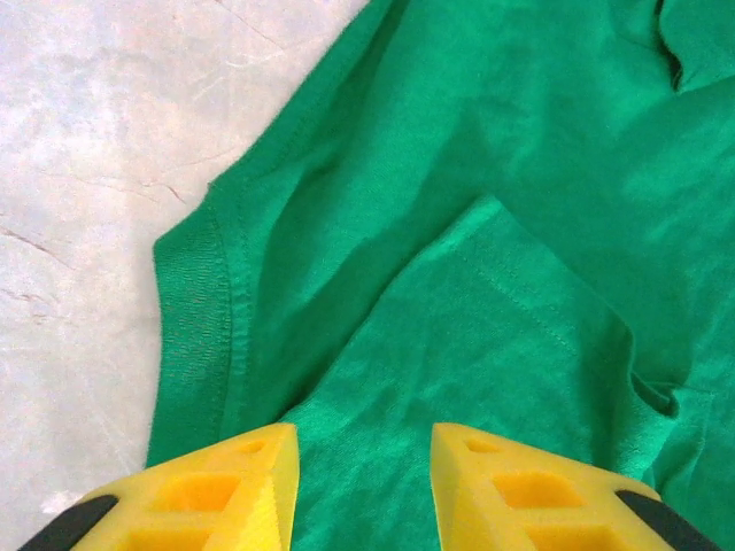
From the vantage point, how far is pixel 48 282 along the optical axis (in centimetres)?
13.2

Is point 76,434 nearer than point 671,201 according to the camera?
Yes

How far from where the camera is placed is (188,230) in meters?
0.136

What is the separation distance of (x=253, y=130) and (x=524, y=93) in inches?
3.79

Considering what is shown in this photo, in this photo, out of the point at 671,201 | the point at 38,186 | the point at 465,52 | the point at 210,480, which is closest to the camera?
the point at 210,480

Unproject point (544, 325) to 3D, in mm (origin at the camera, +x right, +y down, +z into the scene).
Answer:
(68, 18, 165)

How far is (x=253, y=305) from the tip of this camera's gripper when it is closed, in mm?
66

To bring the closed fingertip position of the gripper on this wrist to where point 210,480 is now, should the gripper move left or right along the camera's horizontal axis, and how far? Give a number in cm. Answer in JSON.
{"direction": "left", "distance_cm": 2.4}

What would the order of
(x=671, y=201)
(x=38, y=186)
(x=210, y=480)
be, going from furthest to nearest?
(x=671, y=201), (x=38, y=186), (x=210, y=480)

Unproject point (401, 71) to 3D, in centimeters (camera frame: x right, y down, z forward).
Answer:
(1.3, -6.7, 14.6)

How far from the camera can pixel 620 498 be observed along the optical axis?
61mm

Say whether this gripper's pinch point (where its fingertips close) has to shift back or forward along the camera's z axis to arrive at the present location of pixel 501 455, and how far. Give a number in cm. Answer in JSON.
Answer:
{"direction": "back", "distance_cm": 1.8}

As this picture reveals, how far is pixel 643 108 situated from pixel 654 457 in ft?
0.445

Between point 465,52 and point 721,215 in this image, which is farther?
point 721,215

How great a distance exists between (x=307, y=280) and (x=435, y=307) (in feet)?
0.147

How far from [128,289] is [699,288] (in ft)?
0.724

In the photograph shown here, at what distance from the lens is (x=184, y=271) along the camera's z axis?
13.5 centimetres

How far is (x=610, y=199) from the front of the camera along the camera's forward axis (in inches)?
6.92

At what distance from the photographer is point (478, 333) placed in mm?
158

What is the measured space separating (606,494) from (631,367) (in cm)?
12.7

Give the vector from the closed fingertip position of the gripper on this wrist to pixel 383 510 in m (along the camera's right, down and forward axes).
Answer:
(0.007, 0.045, 0.061)

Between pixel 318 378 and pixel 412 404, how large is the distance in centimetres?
3.4

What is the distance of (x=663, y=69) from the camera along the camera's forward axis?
180 millimetres

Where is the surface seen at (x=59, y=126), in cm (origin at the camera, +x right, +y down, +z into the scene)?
(-8.9, -4.4, 13.2)

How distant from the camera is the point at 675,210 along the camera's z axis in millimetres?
184

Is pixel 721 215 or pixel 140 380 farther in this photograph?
pixel 721 215

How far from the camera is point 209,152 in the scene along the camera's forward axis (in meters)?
0.143
